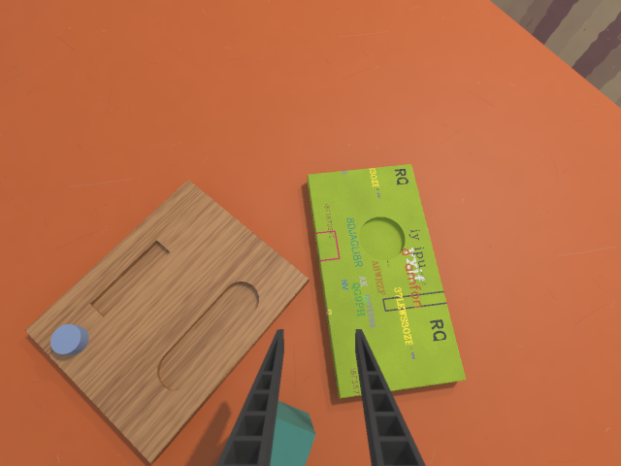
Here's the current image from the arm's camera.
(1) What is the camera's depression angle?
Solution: 69 deg
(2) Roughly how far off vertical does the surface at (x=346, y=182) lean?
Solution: 90 deg
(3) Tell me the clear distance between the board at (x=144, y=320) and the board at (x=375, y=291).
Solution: 0.8 cm
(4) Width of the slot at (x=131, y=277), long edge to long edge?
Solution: 1.3 cm
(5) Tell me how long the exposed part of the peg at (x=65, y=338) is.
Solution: 0.9 cm
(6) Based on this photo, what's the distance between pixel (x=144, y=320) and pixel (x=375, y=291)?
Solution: 14.2 cm
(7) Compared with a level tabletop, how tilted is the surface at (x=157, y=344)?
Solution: 0 deg
